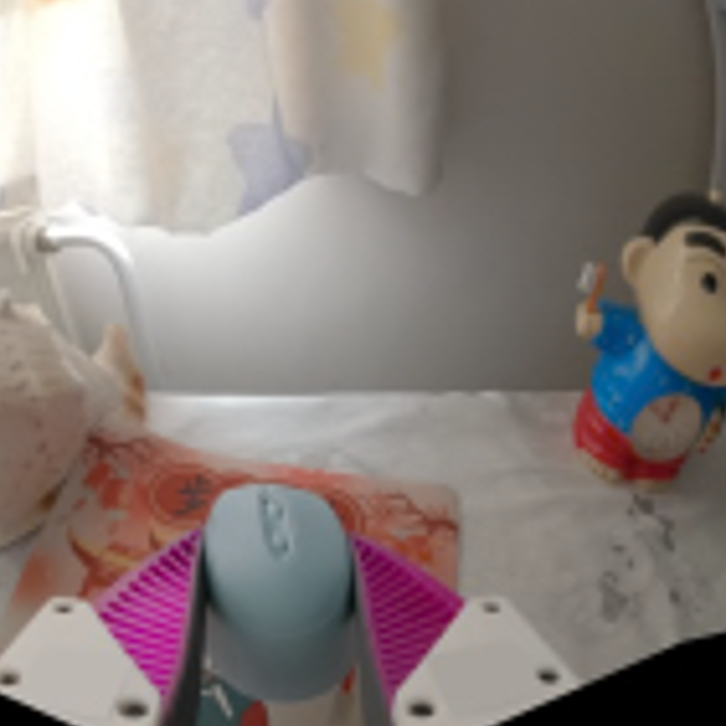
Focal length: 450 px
- distance from point (594,162) to point (33,661) in inches?
- 25.4 inches
- Looking at this photo, is point (373,450) or point (326,131) farther from where the picture was taken?
- Point (326,131)
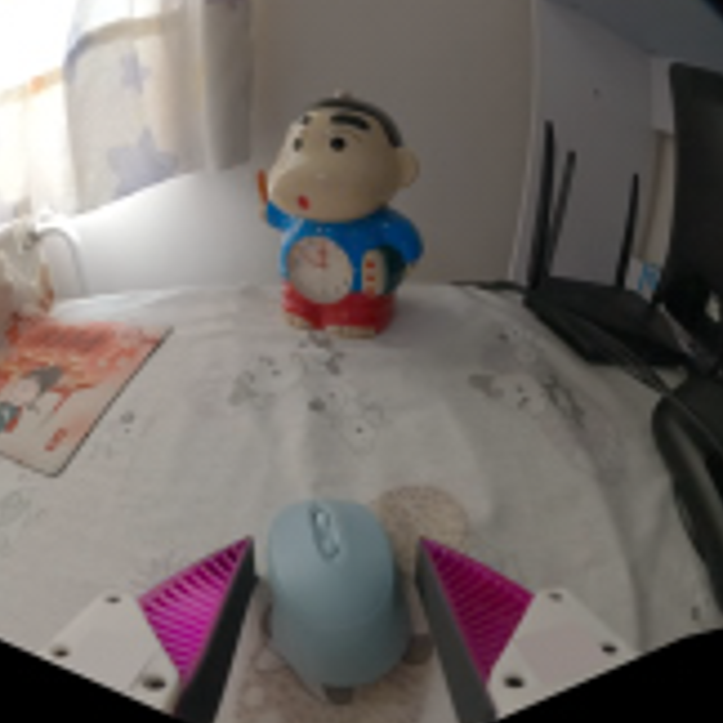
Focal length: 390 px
- distance from point (82,640) to point (515,310) in inches?
- 18.4 inches
- Looking at this photo, is point (82,640) or point (515,310) farther from where the picture was taken?
- Point (515,310)
